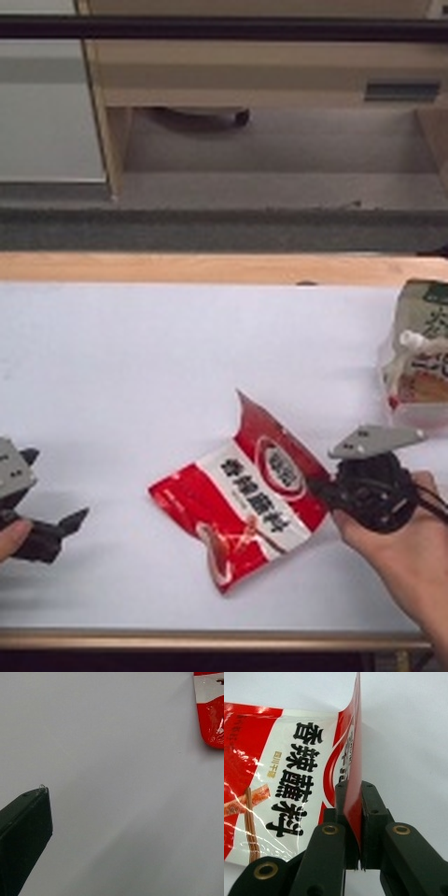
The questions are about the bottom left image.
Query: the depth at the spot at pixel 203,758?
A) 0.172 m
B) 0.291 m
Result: A
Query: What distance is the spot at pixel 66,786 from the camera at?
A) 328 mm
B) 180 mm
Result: B
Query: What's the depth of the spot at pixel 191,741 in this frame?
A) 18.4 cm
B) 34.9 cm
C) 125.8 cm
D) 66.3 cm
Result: A
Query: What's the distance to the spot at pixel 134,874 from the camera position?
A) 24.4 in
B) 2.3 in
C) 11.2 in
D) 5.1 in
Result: D
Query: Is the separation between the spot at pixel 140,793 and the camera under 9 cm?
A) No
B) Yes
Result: A
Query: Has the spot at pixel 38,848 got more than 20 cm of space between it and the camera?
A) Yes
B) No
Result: B
